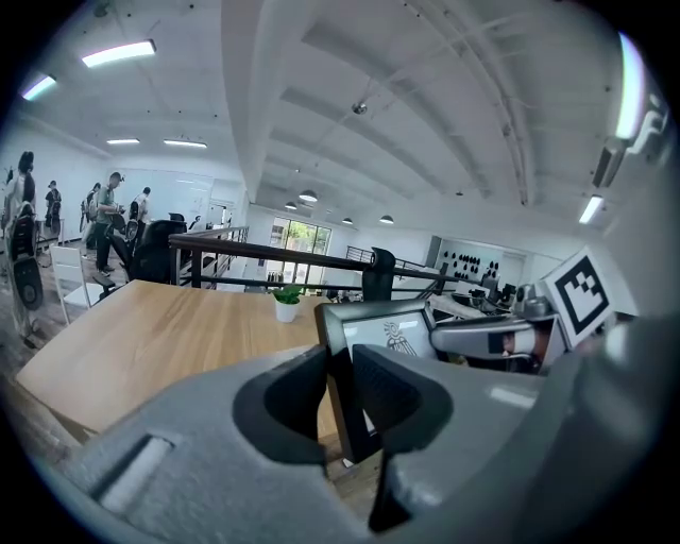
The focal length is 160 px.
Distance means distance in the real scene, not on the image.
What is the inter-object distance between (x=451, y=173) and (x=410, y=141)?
171.6cm

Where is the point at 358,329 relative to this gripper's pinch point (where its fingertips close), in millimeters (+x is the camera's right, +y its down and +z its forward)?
(7, -5, 12)

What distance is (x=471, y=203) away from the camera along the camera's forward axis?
14.117ft

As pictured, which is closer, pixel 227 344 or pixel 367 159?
pixel 227 344

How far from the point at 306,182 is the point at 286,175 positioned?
83.4cm

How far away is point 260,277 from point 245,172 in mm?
5170

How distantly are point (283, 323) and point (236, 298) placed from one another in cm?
32.4

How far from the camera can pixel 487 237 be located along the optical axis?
4102mm

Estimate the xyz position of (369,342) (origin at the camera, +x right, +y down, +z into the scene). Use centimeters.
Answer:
(2.4, 6.0, 12.1)

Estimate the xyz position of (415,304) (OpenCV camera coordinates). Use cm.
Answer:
(7.9, 3.7, 15.4)

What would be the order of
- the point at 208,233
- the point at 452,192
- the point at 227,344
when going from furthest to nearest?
the point at 452,192, the point at 208,233, the point at 227,344

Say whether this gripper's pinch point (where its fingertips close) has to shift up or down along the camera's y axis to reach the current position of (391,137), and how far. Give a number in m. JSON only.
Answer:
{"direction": "up", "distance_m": 3.093}

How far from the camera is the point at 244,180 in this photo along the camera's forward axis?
3.223 metres

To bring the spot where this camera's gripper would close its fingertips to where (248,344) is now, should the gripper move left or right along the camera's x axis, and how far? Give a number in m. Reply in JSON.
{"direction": "left", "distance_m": 0.313}

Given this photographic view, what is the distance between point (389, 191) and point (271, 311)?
6.477 meters

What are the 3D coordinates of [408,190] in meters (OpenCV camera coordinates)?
(2.647, -2.971, 5.507)

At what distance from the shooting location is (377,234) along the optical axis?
21.898ft

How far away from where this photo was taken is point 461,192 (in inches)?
124.84

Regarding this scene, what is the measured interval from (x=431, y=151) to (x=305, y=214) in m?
5.378

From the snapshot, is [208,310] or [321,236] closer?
[208,310]

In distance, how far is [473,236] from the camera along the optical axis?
4.424 m

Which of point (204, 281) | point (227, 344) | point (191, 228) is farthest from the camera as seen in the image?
point (191, 228)

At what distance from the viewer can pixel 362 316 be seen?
5.04 inches

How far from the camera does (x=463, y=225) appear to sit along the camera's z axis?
4.618m

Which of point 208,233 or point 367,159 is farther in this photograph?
point 367,159

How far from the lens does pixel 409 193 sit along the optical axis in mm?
5782

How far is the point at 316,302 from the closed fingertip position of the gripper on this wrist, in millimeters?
890
